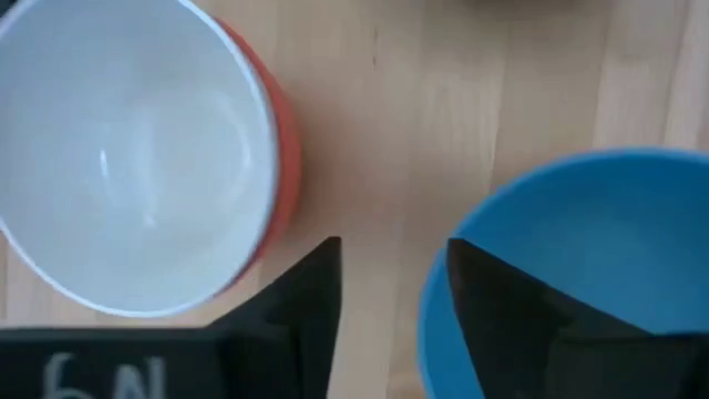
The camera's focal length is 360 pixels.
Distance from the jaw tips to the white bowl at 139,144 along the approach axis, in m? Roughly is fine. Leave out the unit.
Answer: 0.11
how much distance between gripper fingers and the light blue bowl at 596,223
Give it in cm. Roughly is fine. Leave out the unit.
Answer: 14
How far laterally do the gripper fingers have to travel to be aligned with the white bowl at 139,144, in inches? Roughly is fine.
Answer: left 5
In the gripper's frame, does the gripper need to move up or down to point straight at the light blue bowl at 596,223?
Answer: down
